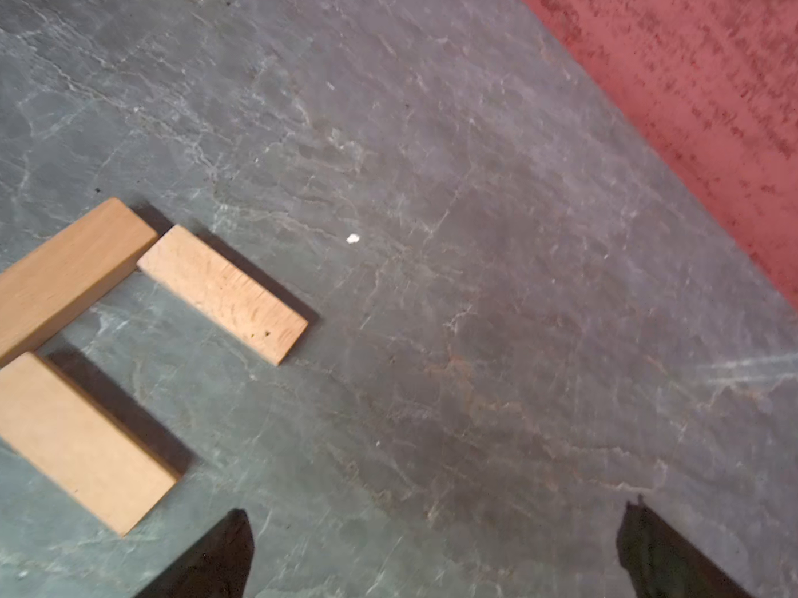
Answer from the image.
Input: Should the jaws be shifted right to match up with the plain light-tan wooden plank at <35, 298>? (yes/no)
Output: No.
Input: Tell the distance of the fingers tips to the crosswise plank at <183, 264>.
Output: 165 millimetres away.
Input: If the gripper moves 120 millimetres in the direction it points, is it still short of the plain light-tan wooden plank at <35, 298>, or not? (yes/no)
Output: No.
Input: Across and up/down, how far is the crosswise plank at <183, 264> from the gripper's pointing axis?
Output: It's 121 millimetres left and 27 millimetres up in the gripper's frame.
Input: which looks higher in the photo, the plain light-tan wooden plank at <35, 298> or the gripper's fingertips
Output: The plain light-tan wooden plank at <35, 298> is higher in the photo.
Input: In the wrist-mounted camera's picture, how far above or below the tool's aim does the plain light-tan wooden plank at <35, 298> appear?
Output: Should be 23 millimetres up.
